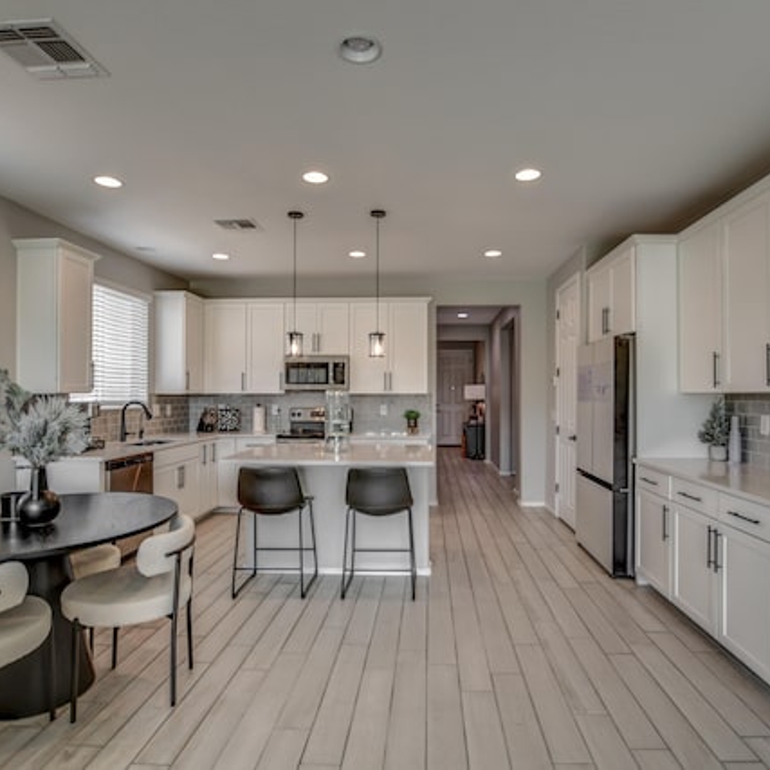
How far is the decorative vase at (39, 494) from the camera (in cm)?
239.6
